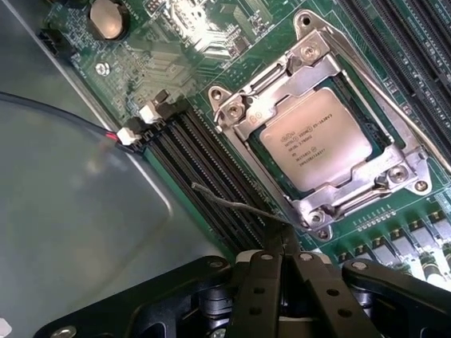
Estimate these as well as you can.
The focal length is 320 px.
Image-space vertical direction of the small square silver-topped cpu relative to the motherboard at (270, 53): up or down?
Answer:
Down.
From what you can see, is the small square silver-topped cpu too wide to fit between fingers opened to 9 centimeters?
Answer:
No.
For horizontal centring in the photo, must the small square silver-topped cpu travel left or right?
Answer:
Left.
